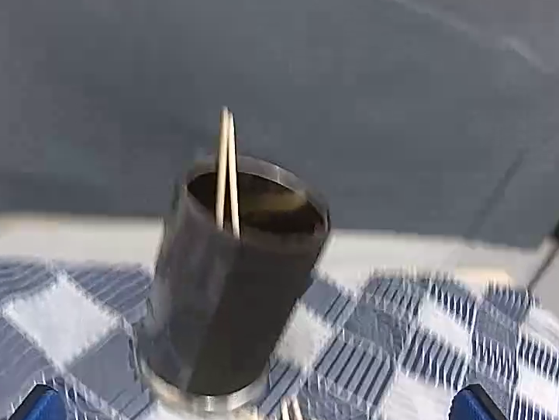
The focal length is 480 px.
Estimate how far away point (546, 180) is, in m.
0.710
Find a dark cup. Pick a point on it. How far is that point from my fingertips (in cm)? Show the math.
Where the fingertips would meet: pixel (253, 380), depth ≈ 13.1 cm
Dark cup: pixel (224, 294), depth ≈ 29.0 cm
Ahead = object depth - fingertip depth = 29.0 - 13.1 = 15.9 cm
Right of the fingertips ≈ -1.8 cm
Down from the fingertips ≈ -1.1 cm
Straight-line distance = sqrt(ahead^2 + right^2 + down^2) = sqrt(15.9^2 + (-1.8)^2 + (-1.1)^2) = 16.0 cm
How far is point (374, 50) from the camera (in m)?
0.461
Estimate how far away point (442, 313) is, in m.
0.561
